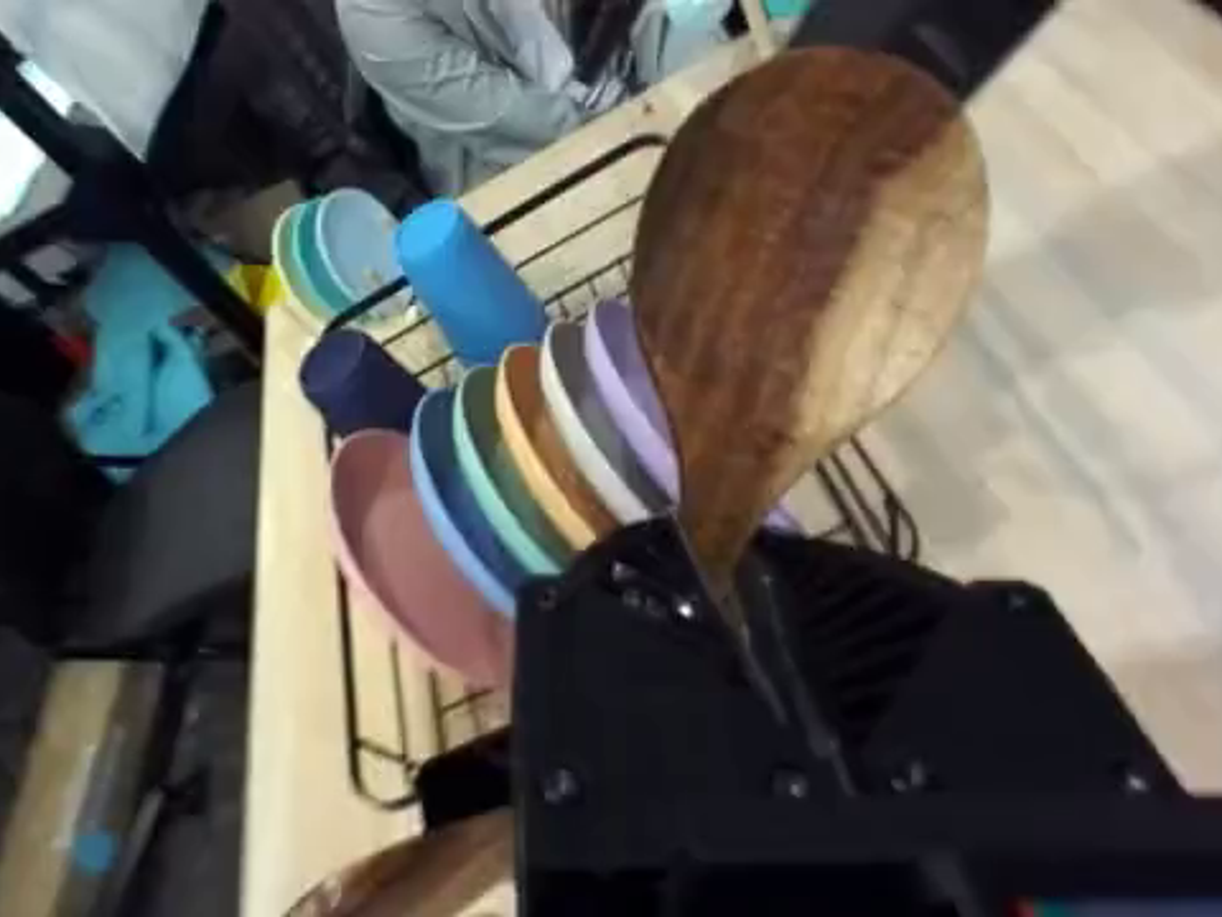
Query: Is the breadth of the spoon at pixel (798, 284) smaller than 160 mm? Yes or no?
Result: Yes.
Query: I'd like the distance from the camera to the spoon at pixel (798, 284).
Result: ~17.7 cm.
